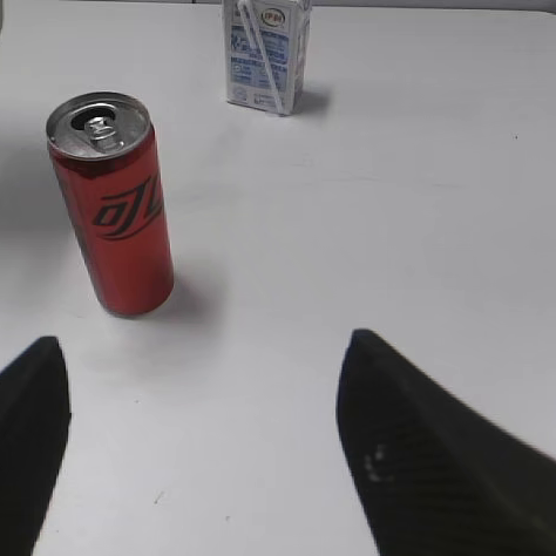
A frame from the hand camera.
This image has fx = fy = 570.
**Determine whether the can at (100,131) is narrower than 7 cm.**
yes

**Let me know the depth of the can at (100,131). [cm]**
It's 28.8 cm away.

